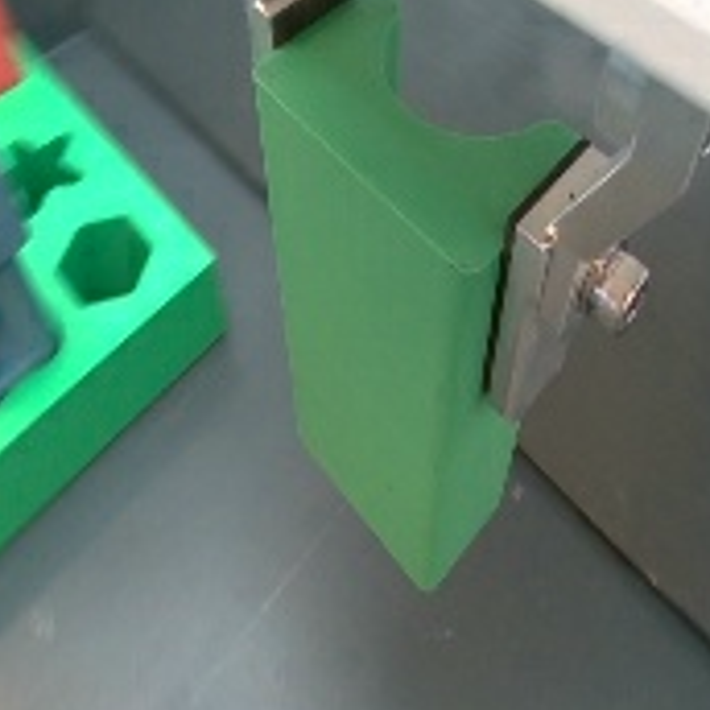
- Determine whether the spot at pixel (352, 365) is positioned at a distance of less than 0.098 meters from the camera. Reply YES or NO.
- NO.
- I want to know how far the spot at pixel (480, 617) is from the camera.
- 328 millimeters.
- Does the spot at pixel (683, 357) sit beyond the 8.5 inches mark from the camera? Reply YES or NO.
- YES.
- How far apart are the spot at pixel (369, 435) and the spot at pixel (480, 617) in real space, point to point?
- 197 millimeters.
